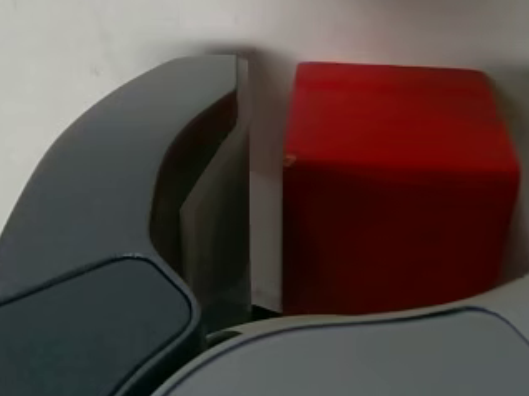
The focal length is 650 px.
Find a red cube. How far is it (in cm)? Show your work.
Pixel: (400, 183)
Opposite edges: (283, 188), (518, 188)
Size in the image = 518 - 283 = 235 px
Physical size: about 3.8 cm
Depth = focal length * physical size / size in the image = 650 * 3.8 / 235 = 10.5 cm
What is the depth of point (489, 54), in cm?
13.5
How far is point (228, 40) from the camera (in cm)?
14.3
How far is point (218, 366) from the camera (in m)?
0.061
